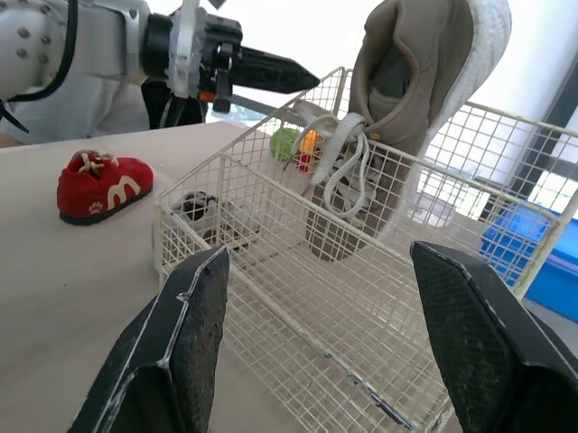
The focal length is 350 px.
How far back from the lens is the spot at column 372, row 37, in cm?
Roughly 25.2 cm
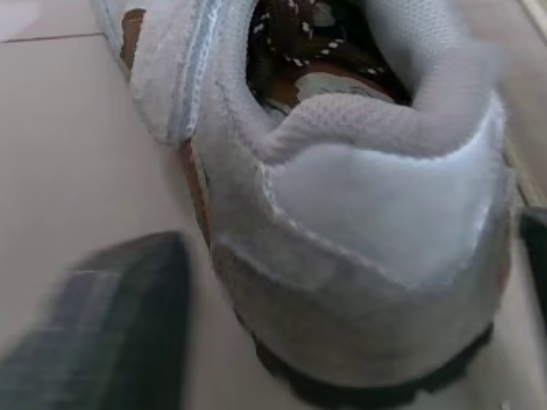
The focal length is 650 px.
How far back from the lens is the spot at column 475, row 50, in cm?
Roughly 10.3 cm
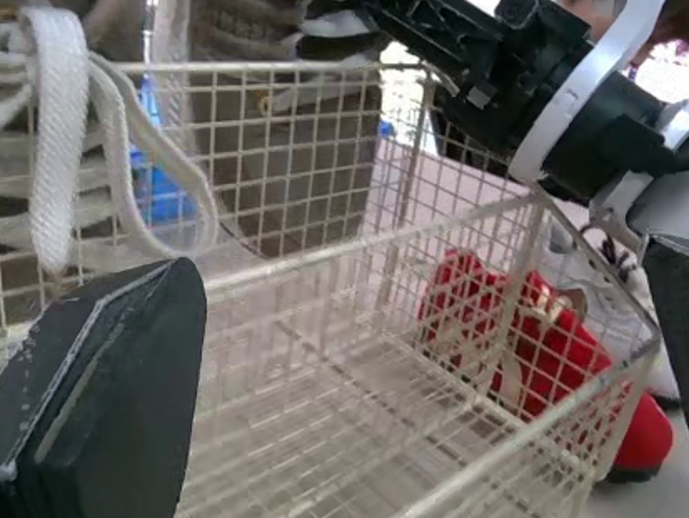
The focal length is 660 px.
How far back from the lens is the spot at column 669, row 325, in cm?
Roughly 9.3 cm
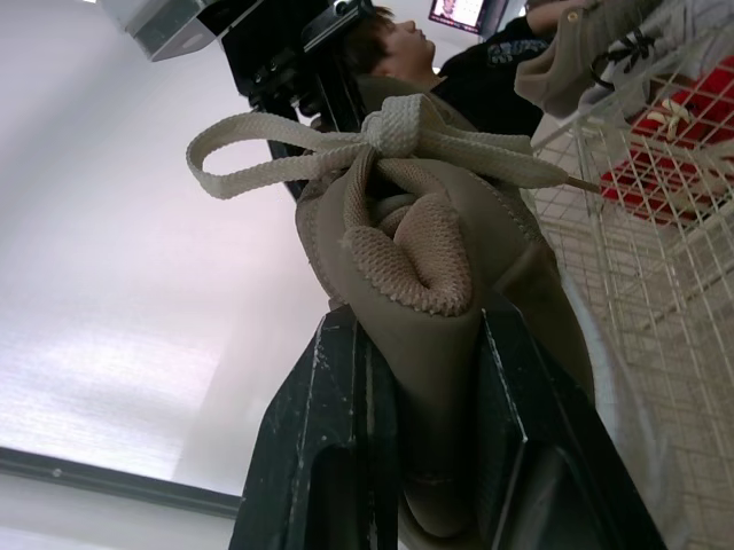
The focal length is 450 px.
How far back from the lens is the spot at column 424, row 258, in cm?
Roughly 7.3 cm
